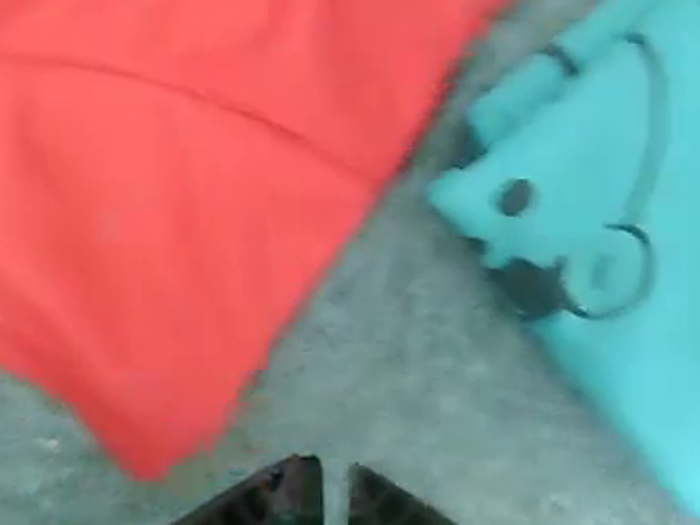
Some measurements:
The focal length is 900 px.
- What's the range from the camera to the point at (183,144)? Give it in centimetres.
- 24.0 cm.
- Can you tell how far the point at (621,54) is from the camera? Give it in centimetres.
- 23.9 cm.
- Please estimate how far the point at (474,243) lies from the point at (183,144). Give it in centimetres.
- 8.1 cm.
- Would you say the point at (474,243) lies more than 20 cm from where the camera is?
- Yes.
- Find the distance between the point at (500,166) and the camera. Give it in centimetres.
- 23.4 cm.
